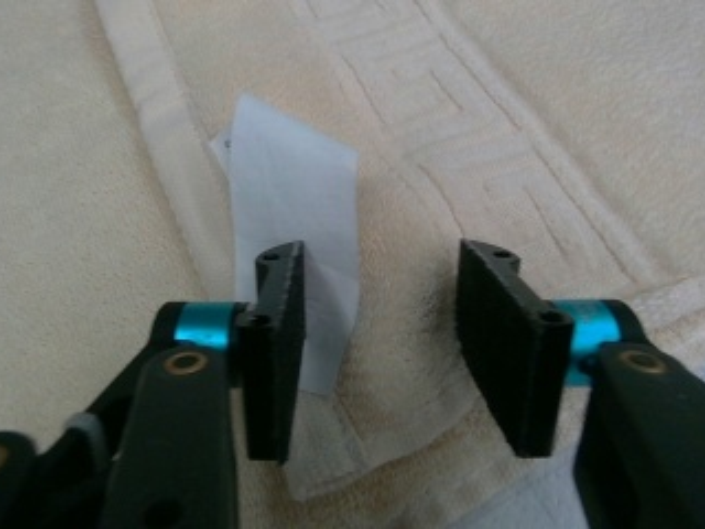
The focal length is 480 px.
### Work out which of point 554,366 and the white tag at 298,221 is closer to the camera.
Point 554,366

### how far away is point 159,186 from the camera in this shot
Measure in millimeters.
About 128 millimeters

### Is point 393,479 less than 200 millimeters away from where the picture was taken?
Yep

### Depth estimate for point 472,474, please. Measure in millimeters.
About 101 millimeters

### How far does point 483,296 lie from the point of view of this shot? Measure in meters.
About 0.087 meters

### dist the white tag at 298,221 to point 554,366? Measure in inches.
About 2.4 inches

